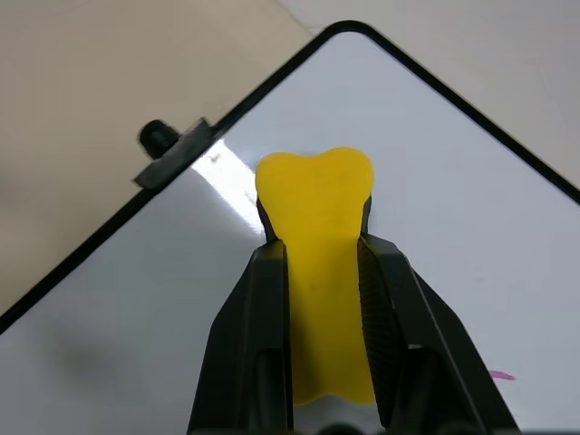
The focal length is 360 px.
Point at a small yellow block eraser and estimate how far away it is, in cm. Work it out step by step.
Pixel: (313, 197)
Edges: (313, 156), (320, 395)
Apparent size = sqrt((320 - 313)^2 + (395 - 156)^2) = 239 px
Actual size ≈ 6.7 cm
Distance = focal length * actual size / apparent size = 360 * 6.7 / 239 = 10.1 cm
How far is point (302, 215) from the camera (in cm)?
10.3
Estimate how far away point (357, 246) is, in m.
0.099
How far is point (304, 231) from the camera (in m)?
0.101
